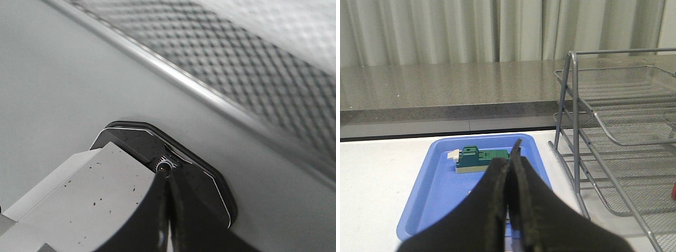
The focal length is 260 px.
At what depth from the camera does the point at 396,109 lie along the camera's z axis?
71.9cm

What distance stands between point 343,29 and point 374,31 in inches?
5.28

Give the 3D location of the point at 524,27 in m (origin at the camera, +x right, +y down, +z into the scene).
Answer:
(0.075, -0.406, 1.201)

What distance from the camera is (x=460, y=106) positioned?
0.731m

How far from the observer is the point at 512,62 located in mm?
1263

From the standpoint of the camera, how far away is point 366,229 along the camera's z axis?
0.444 metres

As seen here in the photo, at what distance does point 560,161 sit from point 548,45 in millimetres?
772

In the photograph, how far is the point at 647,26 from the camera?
4.126ft

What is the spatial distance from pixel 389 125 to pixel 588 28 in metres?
0.995

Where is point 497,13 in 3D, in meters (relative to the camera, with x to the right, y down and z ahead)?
(-0.052, -0.466, 1.199)

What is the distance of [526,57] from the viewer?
126.4 cm

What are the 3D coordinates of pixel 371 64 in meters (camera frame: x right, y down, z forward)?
(-0.651, -0.235, 1.231)

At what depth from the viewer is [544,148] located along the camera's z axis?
679 millimetres

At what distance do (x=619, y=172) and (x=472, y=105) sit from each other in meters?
0.412

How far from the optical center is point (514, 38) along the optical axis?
1.250 metres

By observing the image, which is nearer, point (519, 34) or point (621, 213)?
point (621, 213)

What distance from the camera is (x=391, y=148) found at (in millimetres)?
699

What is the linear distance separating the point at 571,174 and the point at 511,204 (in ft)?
1.527

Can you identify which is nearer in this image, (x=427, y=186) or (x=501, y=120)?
(x=427, y=186)

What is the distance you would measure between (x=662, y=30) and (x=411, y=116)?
122.1cm

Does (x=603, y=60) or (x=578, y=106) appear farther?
(x=603, y=60)

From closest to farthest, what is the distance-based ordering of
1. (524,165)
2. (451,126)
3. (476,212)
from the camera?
1. (476,212)
2. (524,165)
3. (451,126)

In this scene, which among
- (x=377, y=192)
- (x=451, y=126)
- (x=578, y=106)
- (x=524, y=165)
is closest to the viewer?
(x=524, y=165)
